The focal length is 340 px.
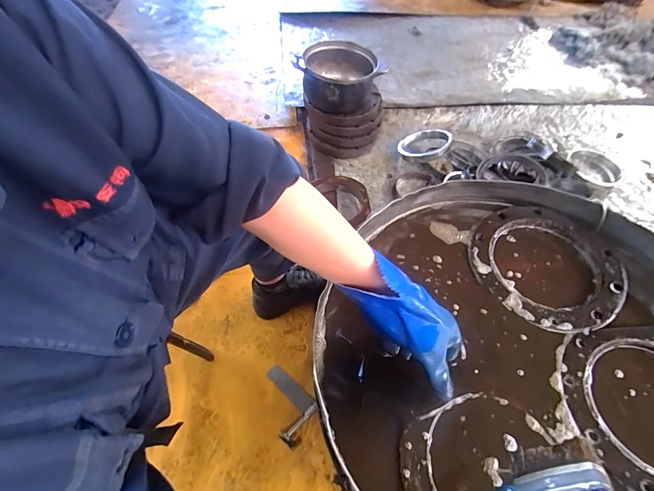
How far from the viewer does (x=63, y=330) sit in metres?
0.235

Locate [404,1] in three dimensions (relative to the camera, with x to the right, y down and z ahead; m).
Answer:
(0.487, -1.539, 2.134)

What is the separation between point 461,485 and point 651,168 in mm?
1306

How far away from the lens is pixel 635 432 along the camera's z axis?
0.431 metres

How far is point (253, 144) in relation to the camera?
315mm

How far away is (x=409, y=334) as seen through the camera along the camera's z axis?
38.1 cm

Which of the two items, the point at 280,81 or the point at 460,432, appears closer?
the point at 460,432

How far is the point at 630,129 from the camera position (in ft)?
4.067

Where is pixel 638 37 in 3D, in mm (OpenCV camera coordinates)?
(1376, -920, 1520)

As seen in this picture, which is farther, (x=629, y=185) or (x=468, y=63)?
(x=468, y=63)

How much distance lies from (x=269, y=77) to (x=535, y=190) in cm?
133.0

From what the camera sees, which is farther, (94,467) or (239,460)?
(239,460)

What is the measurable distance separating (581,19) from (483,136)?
1.190m

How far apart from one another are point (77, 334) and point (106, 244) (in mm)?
74

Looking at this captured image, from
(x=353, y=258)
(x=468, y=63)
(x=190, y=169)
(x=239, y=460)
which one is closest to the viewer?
(x=190, y=169)

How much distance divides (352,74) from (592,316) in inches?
38.01

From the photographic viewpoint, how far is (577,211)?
0.583 m

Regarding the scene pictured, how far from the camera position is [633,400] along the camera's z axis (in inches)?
17.82

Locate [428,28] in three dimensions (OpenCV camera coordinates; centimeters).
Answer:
(53.3, -114.3, 178.8)

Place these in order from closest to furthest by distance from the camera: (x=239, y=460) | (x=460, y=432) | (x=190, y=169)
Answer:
(x=190, y=169), (x=460, y=432), (x=239, y=460)

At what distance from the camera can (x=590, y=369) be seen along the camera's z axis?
470 millimetres

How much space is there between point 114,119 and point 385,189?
952 millimetres

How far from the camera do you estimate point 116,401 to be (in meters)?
0.260
